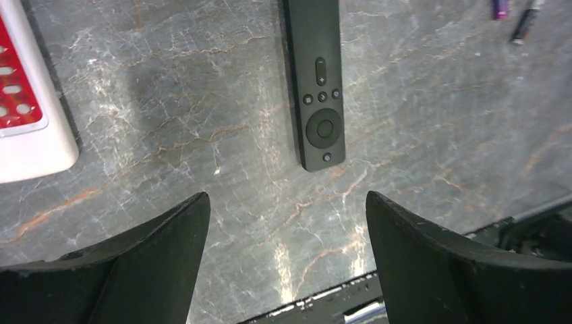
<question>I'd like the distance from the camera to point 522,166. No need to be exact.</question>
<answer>Close to 38 centimeters.</answer>
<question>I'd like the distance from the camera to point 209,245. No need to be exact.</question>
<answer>Close to 24 centimeters.</answer>
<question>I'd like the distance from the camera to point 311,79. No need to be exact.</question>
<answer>Close to 21 centimeters.</answer>
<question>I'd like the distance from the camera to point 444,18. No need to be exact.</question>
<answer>Close to 25 centimeters.</answer>
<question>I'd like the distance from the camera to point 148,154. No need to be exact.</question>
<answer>Close to 20 centimeters.</answer>
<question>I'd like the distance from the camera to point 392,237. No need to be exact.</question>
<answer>Close to 11 centimeters.</answer>
